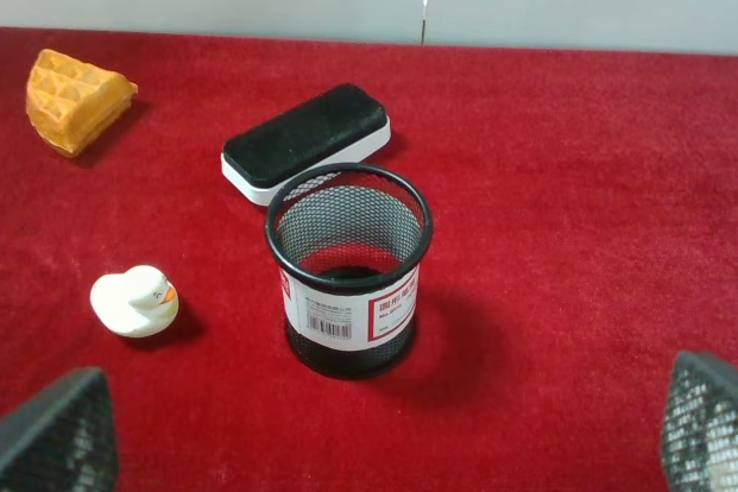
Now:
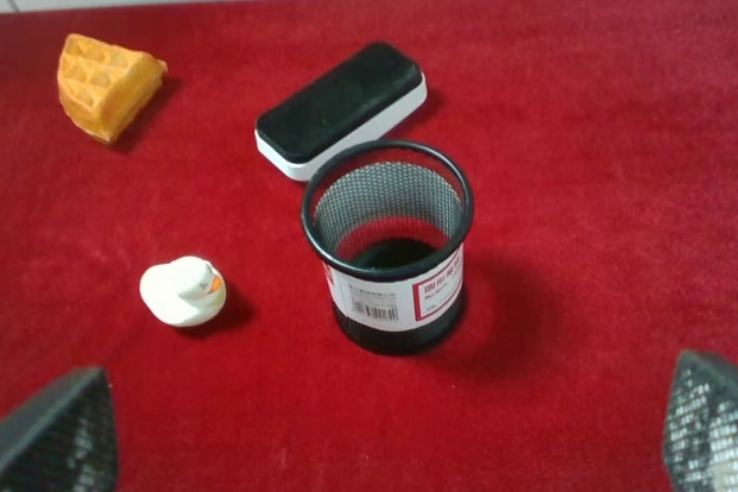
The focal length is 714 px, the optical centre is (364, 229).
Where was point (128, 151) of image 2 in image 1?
[91, 166]
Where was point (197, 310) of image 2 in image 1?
[148, 321]
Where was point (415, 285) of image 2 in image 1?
[371, 301]
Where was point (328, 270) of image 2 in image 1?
[286, 282]
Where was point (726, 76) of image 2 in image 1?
[667, 145]
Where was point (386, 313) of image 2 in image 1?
[340, 329]
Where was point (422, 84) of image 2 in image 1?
[386, 126]
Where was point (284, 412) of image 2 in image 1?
[228, 428]
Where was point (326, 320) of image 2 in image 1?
[277, 340]
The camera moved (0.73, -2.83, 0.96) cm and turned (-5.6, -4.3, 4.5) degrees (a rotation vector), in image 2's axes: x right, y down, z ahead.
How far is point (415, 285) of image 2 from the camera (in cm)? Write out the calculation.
Same point in image 1: (371, 301)
Lens distortion: small
Without the rotation = (371, 301) rotated by (5.6, 4.3, -4.5) degrees = (427, 228)
Disparity in y = 228 - 285 = -57 px
Pixels from centre = 228 - 229 = -1 px
Depth = (focal length * move down - pixels from centre * move ahead) / disparity = (714 * (-2.83) - (-1) * 0.96) / (-57) = (-2020.62 - (-0.96)) / (-57) = -2019.66 / (-57) = 35.4 cm
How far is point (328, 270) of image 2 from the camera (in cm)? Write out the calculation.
Same point in image 1: (286, 282)
Lens distortion: small
Without the rotation = (286, 282) rotated by (5.6, 4.3, -4.5) degrees = (342, 216)
Disparity in y = 216 - 270 = -54 px
Pixels from centre = 216 - 229 = -13 px
Depth = (focal length * move down - pixels from centre * move ahead) / disparity = (714 * (-2.83) - (-13) * 0.96) / (-54) = (-2020.62 - (-12.48)) / (-54) = -2008.14 / (-54) = 37.2 cm
